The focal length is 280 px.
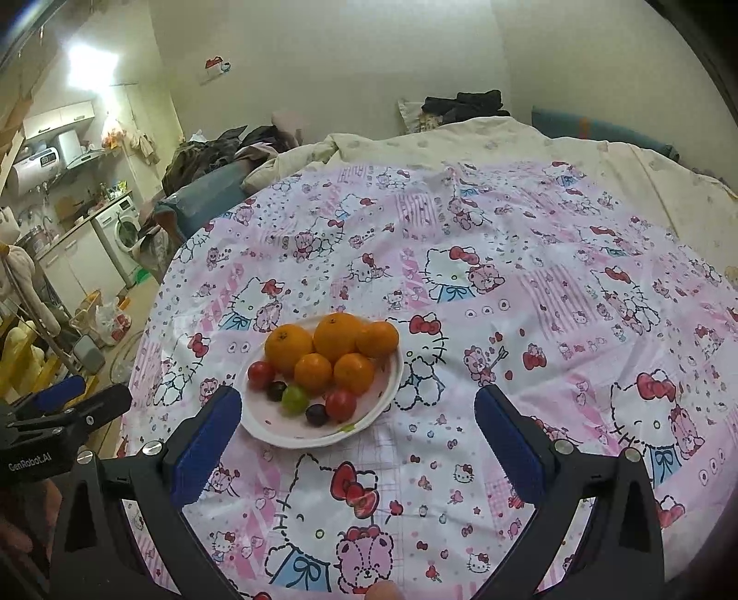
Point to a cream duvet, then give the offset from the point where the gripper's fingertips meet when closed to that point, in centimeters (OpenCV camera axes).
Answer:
(461, 139), offset (45.1, -77.1, 90.0)

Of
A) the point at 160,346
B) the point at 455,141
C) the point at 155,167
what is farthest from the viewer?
the point at 155,167

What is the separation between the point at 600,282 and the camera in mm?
295

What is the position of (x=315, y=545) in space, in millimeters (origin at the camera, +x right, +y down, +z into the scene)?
(-35, 197, 172)

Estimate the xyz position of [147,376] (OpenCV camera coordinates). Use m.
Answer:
(-0.369, 0.122, 0.389)

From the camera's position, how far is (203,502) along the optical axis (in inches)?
8.19

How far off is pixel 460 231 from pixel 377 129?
4.255ft

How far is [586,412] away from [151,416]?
50.9 cm

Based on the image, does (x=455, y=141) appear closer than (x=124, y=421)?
No

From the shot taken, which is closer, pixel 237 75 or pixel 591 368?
pixel 591 368

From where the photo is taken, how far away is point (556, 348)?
0.26 m

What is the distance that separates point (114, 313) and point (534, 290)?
2237 mm

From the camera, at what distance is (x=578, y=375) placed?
0.744ft

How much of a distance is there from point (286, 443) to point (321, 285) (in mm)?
260

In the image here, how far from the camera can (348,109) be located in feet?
4.37

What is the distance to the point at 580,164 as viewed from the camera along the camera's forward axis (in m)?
0.61

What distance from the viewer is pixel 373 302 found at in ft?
1.32

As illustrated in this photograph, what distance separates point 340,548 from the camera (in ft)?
0.55
